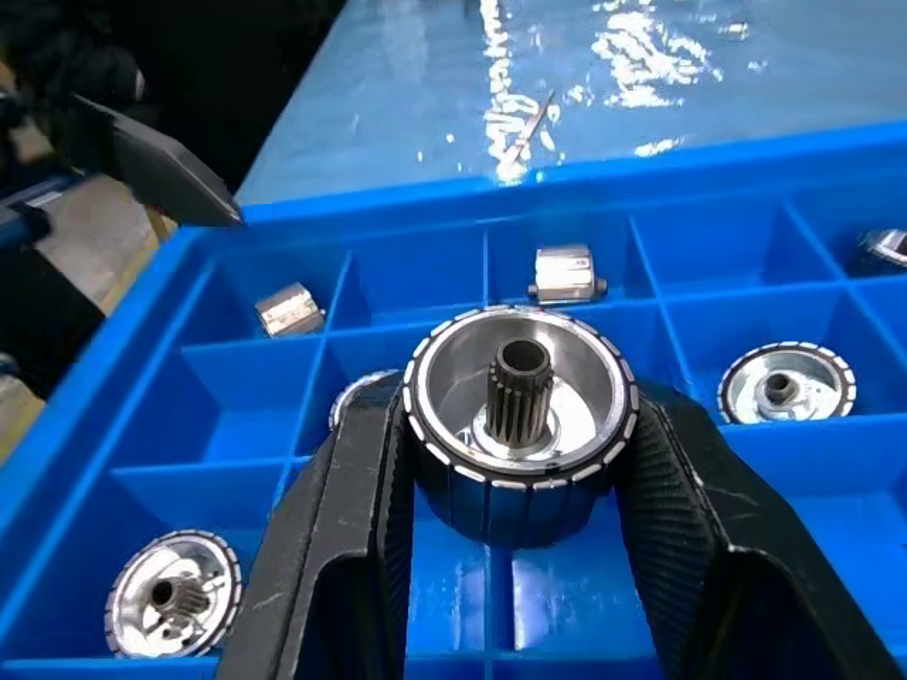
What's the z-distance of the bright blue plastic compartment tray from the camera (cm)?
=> 18.5 cm
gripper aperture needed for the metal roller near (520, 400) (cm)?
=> 3.3 cm
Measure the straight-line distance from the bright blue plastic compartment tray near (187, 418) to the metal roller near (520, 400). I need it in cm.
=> 14.7 cm
